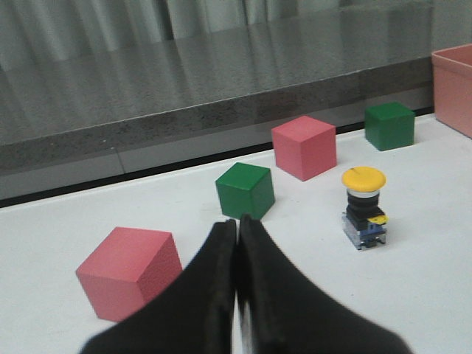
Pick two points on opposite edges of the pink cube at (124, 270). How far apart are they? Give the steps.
Actual size ≈ 8.8 cm
Opposite edges: (89, 299), (170, 233)
Size in pixels = √((170 - 89)² + (299 - 233)²) = 104 px
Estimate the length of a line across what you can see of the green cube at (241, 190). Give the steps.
Actual size ≈ 6.5 cm
Opposite edges: (217, 190), (273, 190)
Size in pixels = 273 - 217 = 56 px
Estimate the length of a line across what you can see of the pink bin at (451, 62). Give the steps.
Actual size ≈ 11.2 cm
Opposite edges: (452, 48), (452, 127)
Size in pixels = 127 - 48 = 79 px
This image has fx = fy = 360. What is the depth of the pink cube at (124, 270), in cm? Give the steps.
Depth = focal length × actual size / size in pixels = 360 × 8.8 / 104 = 30.5 cm
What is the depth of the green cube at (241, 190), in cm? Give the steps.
Depth = focal length × actual size / size in pixels = 360 × 6.5 / 56 = 41.8 cm
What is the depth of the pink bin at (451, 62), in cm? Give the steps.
Depth = focal length × actual size / size in pixels = 360 × 11.2 / 79 = 51.0 cm
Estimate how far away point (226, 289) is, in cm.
8.0
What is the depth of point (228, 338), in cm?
7.7
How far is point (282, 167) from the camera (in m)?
0.500
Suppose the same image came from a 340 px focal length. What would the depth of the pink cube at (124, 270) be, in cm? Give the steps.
Depth = focal length × actual size / size in pixels = 340 × 8.8 / 104 = 28.8 cm
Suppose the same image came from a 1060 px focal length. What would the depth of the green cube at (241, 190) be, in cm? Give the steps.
Depth = focal length × actual size / size in pixels = 1060 × 6.5 / 56 = 123.0 cm
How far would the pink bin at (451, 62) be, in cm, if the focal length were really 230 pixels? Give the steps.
Depth = focal length × actual size / size in pixels = 230 × 11.2 / 79 = 32.6 cm
